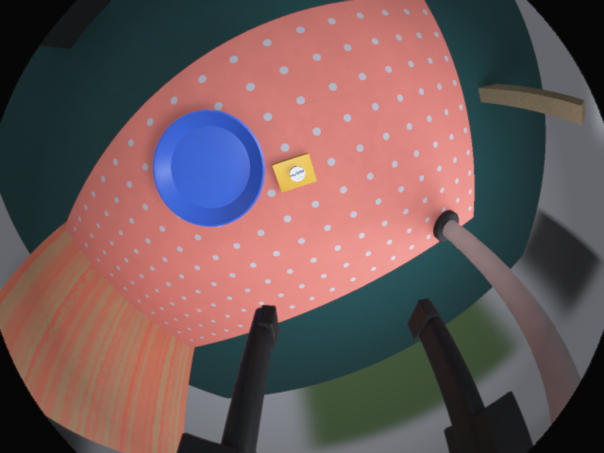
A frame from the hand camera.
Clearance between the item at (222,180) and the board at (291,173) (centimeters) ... 1.9 cm
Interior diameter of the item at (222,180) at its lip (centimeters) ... 19.0 cm
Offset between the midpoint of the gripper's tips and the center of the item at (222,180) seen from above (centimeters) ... 15.5 cm
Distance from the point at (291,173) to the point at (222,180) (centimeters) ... 11.8 cm
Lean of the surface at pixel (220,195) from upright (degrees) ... 90°
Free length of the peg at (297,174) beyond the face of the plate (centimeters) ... 0.6 cm
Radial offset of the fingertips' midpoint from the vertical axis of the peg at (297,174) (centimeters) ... 2.1 cm
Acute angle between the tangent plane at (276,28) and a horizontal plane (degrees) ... 0°
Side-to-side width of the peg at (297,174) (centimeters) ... 2.5 cm
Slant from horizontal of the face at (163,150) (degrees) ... 46°
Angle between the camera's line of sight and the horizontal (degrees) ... 60°
